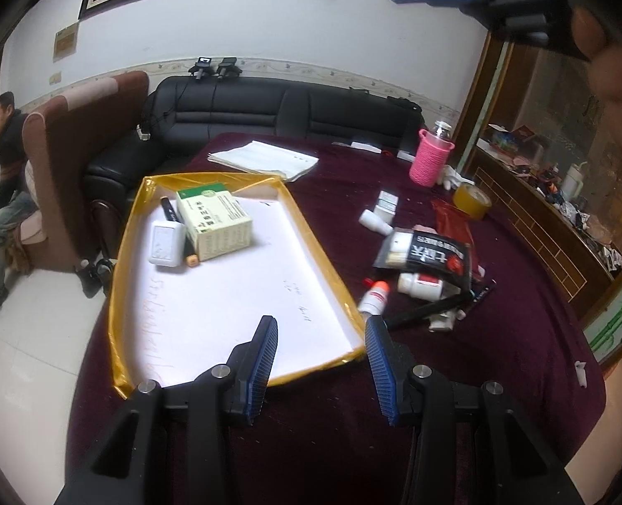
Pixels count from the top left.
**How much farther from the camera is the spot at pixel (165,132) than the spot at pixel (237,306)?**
0.889 m

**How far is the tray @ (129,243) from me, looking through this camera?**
0.238 m

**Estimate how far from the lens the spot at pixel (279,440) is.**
0.163 m

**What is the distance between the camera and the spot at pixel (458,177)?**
0.627 m

